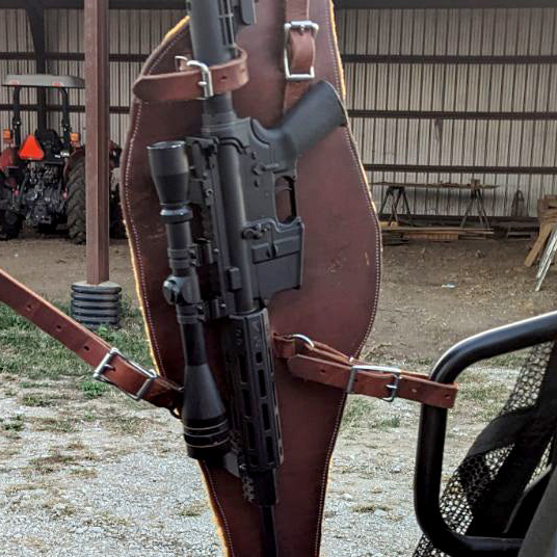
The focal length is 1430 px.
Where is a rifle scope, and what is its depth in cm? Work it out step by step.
Pixel: (189, 306)
Endpoints: (165, 143), (209, 458)
Span in the image = sqrt((209 - 165)^2 + (458 - 143)^2) = 318 px
Real span: about 33.9 cm
Depth = focal length * real span / span in the image = 1430 * 33.9 / 318 = 152.4 cm
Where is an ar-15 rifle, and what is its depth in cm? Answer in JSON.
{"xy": [234, 202], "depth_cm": 148.4}
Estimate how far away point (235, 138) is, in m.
1.466
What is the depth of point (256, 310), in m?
1.527
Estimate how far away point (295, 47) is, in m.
1.479
